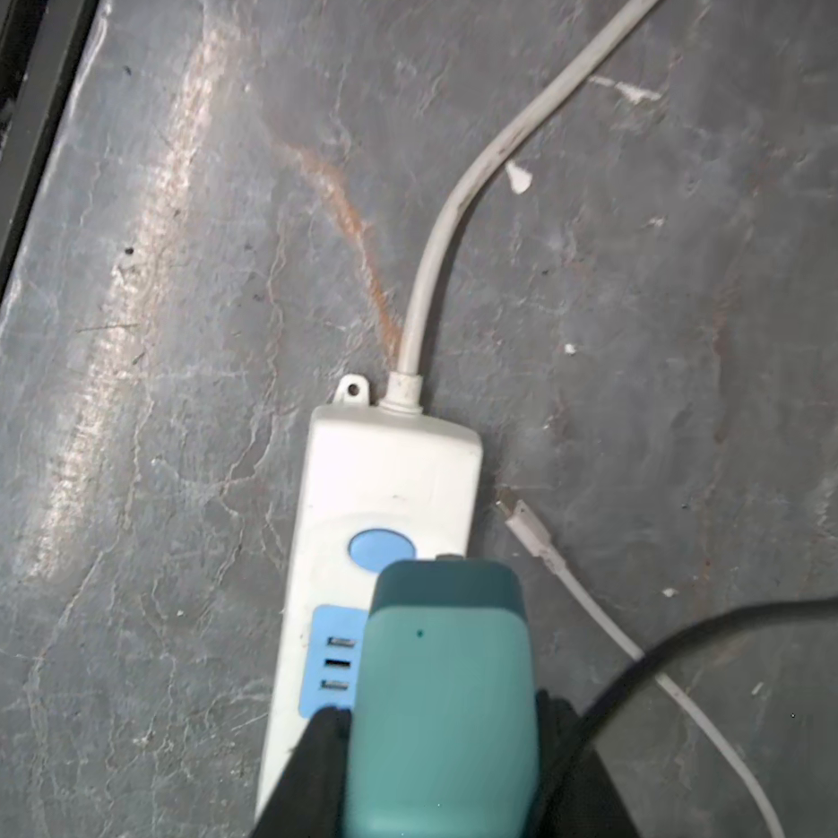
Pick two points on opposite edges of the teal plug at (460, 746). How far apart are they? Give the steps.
Physical span ≈ 2.5 cm
Edge pixels: (347, 737), (541, 754)
Apparent span = √((541 − 347)² + (754 − 737)²) = 195 px
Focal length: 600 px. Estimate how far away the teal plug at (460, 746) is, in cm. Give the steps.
Distance from the camera = focal length × physical span ÷ apparent span = 600 × 2.5 ÷ 195 = 7.7 cm
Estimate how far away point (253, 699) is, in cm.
20.9
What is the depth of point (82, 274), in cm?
18.7
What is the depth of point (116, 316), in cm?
19.0
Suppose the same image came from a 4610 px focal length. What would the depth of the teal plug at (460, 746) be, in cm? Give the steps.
Distance from the camera = focal length × physical span ÷ apparent span = 4610 × 2.5 ÷ 195 = 59.1 cm
